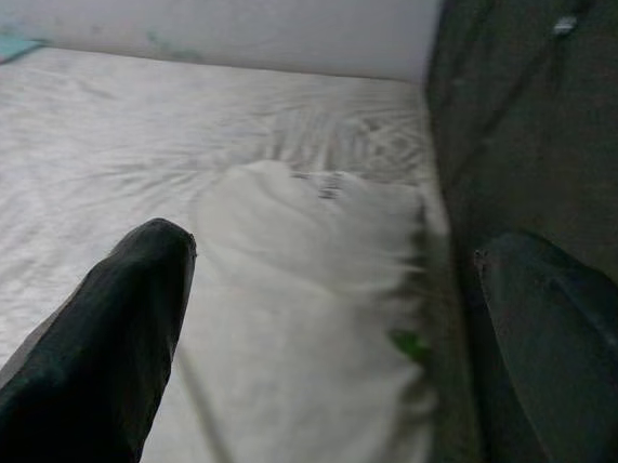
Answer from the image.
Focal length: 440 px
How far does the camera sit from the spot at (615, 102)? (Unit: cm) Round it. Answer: 32
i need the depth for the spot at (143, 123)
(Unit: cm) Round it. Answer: 100
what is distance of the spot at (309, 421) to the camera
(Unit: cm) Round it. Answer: 33
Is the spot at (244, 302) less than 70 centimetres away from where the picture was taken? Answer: yes
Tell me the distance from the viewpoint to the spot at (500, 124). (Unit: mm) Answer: 552
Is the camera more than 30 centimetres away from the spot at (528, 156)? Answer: yes
